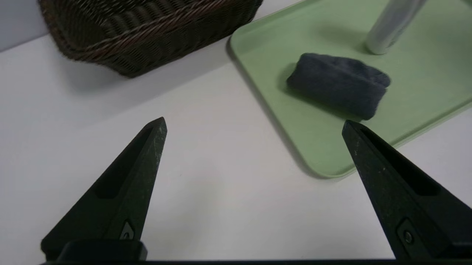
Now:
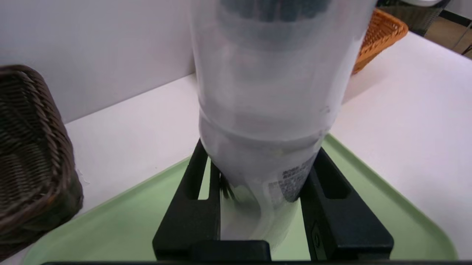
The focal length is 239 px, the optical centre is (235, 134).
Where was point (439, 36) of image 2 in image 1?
out of view
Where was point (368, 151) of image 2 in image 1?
out of view
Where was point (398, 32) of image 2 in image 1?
out of view
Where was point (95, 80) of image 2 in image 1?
out of view
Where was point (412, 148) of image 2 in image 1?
out of view
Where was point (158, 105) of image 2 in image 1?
out of view
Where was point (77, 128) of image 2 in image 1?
out of view
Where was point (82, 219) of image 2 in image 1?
[256, 24]
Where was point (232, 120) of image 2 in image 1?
out of view
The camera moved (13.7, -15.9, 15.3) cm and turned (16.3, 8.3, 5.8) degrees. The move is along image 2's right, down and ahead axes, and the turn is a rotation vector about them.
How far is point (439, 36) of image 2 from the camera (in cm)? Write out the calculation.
Same point in image 1: out of view, so can't triangulate
Depth by eye ≈ 181.6 cm
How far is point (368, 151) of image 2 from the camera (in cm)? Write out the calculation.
Same point in image 1: out of view, so can't triangulate
Depth by eye ≈ 34.0 cm
